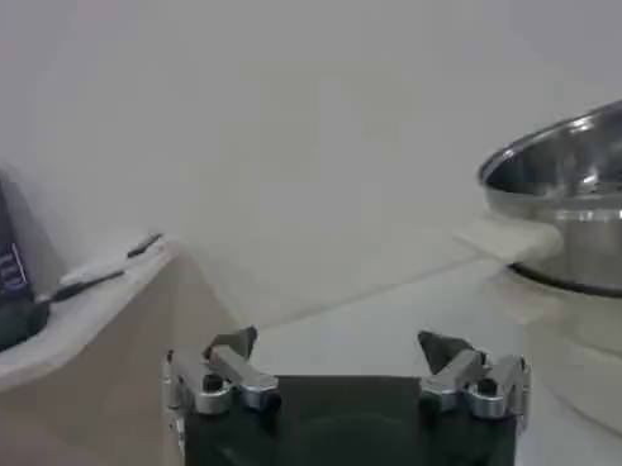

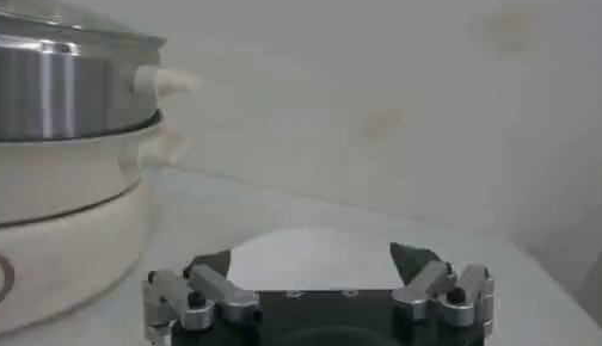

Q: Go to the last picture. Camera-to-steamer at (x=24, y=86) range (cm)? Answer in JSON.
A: {"result_cm": 22.5}
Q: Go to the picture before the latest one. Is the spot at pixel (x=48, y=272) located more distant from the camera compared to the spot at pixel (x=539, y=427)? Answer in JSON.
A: {"result": true}
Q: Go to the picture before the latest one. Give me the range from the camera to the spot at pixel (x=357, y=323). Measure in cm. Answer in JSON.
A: {"result_cm": 67.7}
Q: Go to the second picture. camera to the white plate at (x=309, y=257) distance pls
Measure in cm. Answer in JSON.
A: {"result_cm": 44.8}
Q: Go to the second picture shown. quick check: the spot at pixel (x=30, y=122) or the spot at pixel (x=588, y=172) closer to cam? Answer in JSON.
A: {"result": "spot at pixel (x=30, y=122)"}
